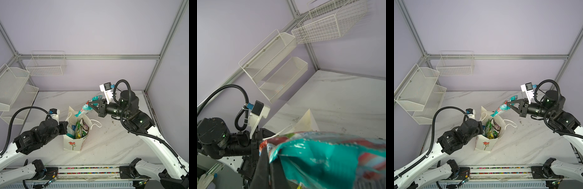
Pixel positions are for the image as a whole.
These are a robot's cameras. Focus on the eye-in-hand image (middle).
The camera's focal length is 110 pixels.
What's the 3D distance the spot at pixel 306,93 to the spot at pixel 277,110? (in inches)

About 9.8 in.

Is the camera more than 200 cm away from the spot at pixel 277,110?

No.

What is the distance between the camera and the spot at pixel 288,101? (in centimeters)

About 84.0 cm.

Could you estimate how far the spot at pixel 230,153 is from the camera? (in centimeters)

About 25.6 cm.

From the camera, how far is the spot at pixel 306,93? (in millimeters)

About 809 mm.

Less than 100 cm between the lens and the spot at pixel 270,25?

Yes.

